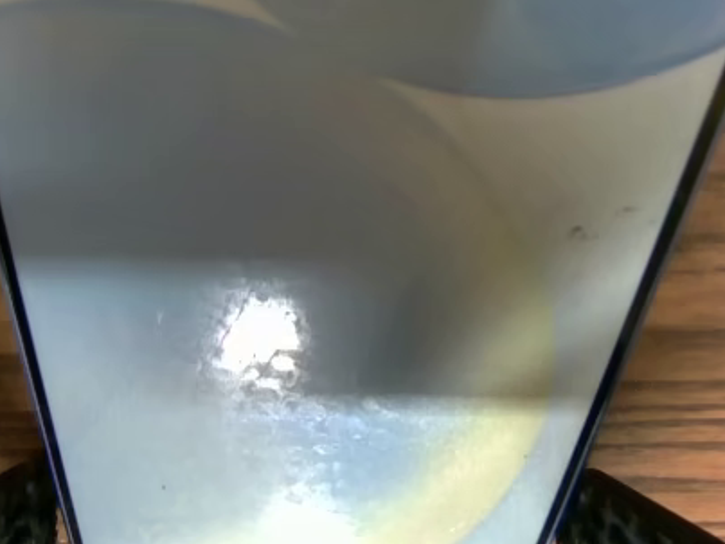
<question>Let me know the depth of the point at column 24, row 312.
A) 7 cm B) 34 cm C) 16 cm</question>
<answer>A</answer>
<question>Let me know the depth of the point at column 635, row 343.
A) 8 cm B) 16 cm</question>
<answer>A</answer>
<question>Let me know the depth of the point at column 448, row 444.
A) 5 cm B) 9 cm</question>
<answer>B</answer>
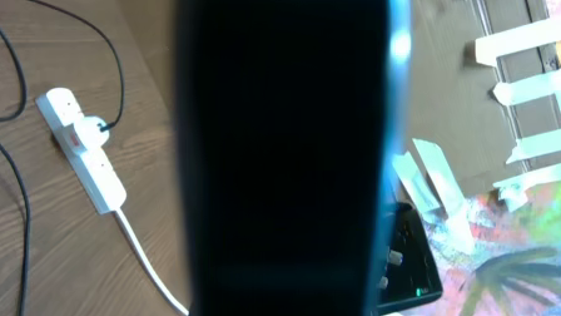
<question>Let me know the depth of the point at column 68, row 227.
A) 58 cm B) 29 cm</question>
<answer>A</answer>
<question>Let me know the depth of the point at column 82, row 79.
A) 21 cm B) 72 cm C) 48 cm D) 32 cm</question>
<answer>B</answer>
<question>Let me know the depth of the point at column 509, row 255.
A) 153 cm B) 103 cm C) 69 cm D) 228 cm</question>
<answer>B</answer>
